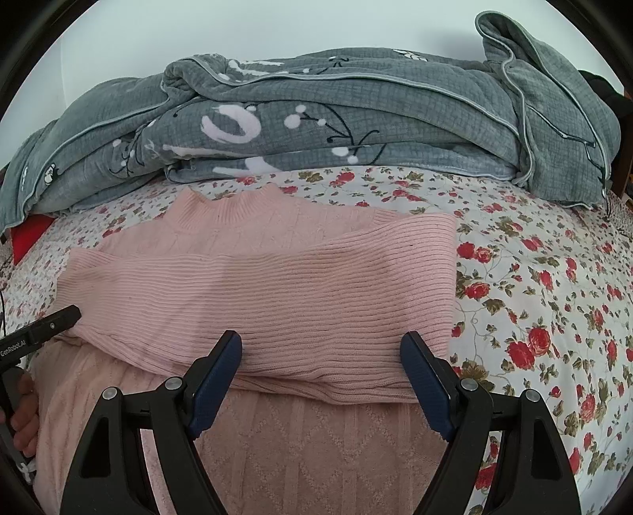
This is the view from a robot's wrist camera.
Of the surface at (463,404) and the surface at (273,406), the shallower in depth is the surface at (463,404).
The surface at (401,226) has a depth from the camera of 156 mm.
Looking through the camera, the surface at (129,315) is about 133 mm away.
